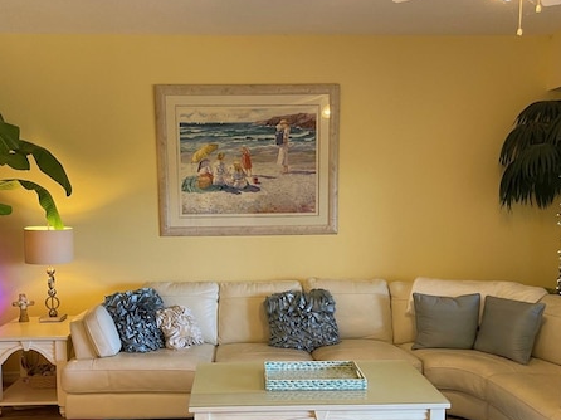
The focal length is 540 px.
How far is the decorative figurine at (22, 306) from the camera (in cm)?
400.0
